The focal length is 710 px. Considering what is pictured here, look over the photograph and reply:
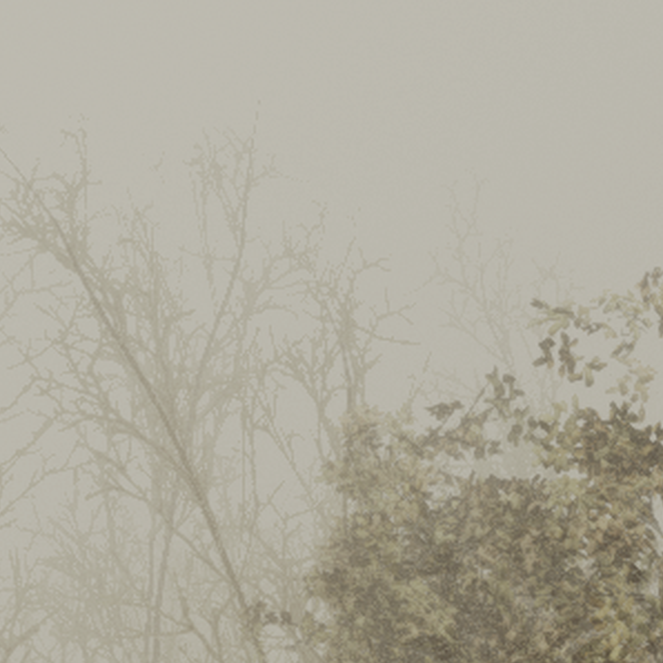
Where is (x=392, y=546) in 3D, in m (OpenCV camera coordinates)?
(0.63, 2.16, 6.86)

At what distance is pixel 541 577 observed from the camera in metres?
6.47

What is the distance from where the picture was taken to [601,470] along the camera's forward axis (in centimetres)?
602

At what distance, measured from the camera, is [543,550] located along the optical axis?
20.8ft

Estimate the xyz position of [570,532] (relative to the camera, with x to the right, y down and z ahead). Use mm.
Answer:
(1974, 1696, 5614)

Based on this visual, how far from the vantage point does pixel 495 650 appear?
743 cm

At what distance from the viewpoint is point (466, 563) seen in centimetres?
720

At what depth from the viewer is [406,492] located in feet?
22.5

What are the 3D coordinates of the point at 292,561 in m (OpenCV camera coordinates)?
(-0.45, 3.09, 9.24)

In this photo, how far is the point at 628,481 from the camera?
18.7 ft

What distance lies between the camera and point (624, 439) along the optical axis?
577 centimetres

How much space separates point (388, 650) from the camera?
7.47 m
